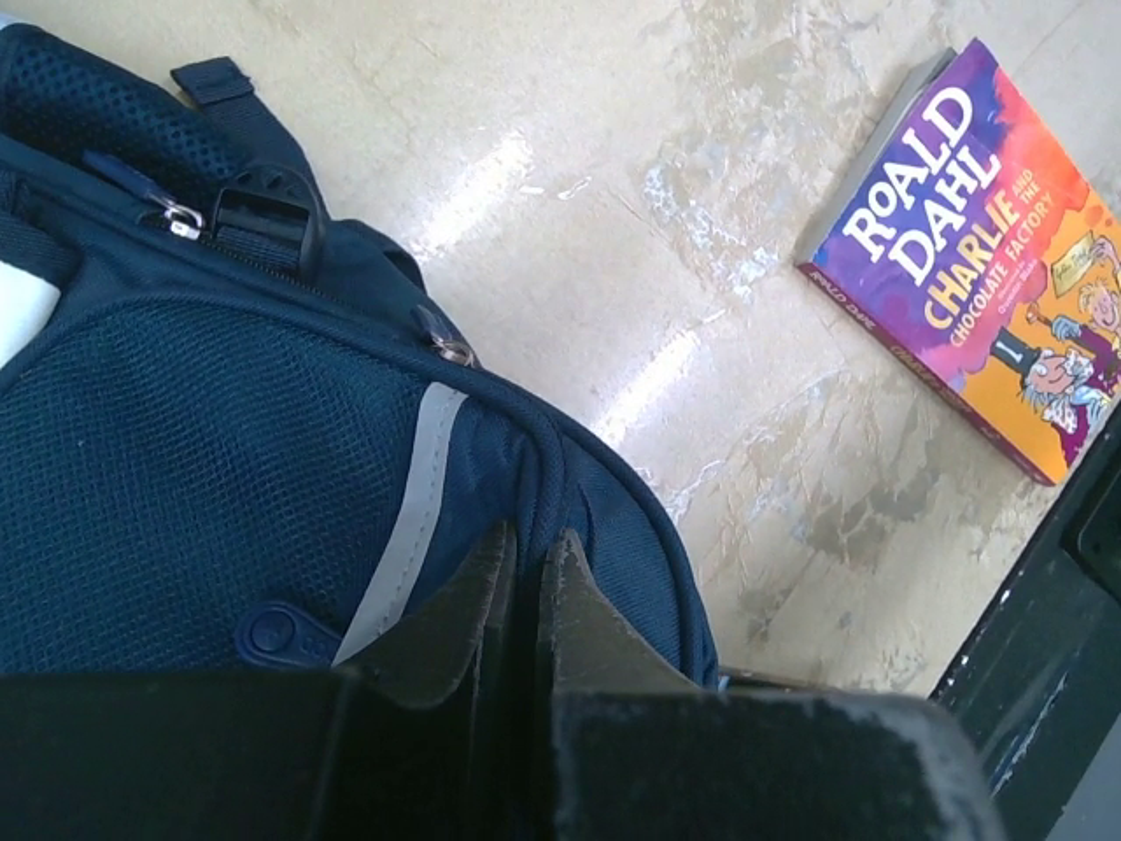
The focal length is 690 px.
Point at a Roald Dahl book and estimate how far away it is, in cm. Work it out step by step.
Pixel: (972, 246)
Opposite edges: (908, 364), (1080, 172)
Size in pixels = √((1080 - 908)² + (364 - 172)²) = 258 px
Physical size ≈ 13.4 cm
Depth = focal length × physical size / size in pixels = 690 × 13.4 / 258 = 35.8 cm
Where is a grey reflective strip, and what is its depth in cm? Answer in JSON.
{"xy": [407, 508], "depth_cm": 16.0}
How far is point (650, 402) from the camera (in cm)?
30.3
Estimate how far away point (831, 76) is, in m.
0.328
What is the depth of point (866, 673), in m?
0.343
